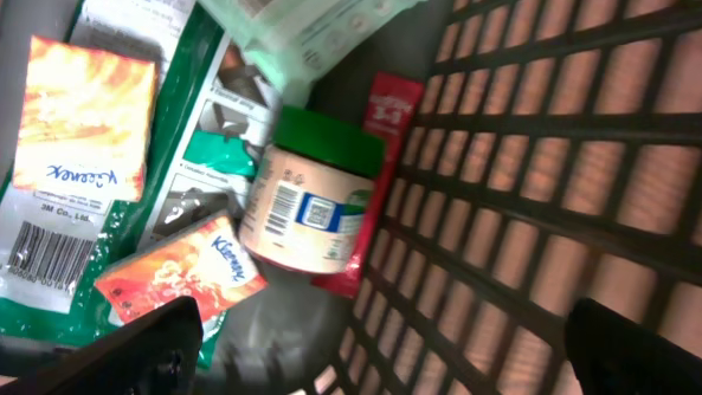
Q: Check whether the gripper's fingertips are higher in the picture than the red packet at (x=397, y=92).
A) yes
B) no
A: B
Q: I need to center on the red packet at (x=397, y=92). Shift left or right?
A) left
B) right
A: B
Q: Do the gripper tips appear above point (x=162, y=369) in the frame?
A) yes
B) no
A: A
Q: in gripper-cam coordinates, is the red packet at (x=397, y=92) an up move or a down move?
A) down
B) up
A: B
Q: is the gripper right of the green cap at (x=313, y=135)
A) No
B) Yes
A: B
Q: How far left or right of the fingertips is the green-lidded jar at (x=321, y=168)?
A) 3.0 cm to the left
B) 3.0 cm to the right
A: A
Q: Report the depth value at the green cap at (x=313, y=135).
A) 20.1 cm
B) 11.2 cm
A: A
